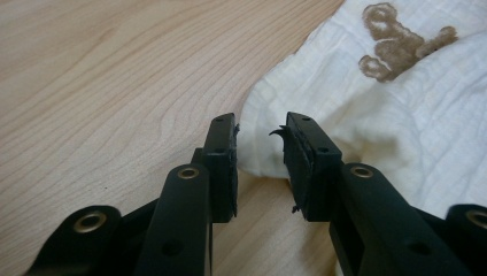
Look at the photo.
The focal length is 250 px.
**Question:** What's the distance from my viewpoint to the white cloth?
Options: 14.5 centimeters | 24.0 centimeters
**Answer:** 14.5 centimeters

